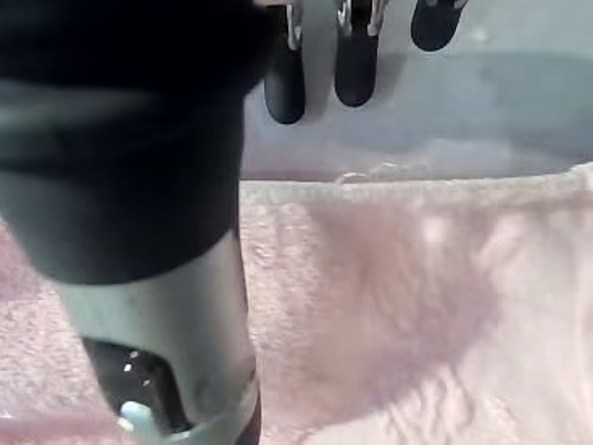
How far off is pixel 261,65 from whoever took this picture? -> 58 millimeters
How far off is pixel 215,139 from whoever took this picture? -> 60 millimeters
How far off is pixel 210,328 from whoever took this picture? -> 71 millimeters
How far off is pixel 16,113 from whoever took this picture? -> 47 millimeters
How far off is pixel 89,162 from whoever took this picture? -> 51 millimeters
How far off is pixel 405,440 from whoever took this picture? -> 179 millimeters
